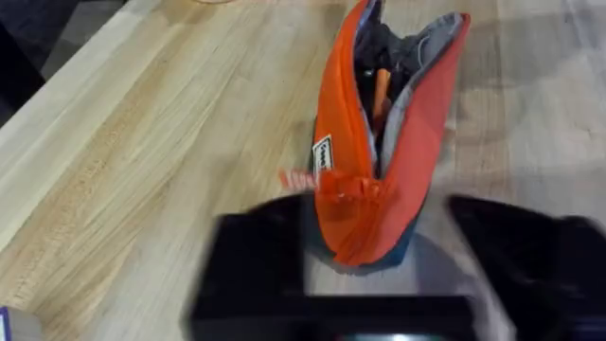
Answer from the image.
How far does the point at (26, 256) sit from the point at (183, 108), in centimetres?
About 17.2 centimeters
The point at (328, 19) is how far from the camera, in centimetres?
About 41.7 centimeters
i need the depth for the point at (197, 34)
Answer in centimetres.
About 39.8 centimeters
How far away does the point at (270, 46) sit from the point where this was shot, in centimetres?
About 38.7 centimeters
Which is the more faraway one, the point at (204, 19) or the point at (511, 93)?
The point at (204, 19)
